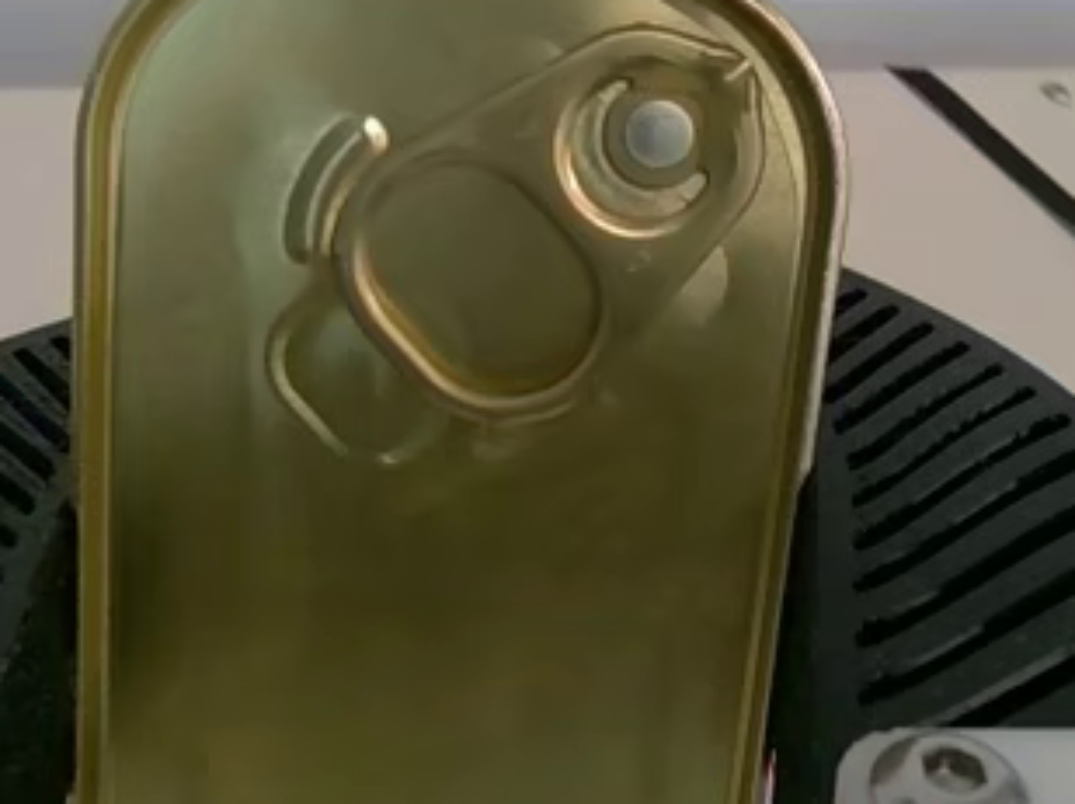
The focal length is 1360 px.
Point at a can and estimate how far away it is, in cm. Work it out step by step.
Position in the image: (460, 210)
Endpoints: (82, 513), (788, 530)
Size in pixels = √((788 - 82)² + (530 - 513)²) = 706 px
Actual size ≈ 5.1 cm
Depth = focal length × actual size / size in pixels = 1360 × 5.1 / 706 = 9.8 cm
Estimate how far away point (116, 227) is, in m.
0.094
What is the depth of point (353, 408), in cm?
9.6
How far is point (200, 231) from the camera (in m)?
0.094
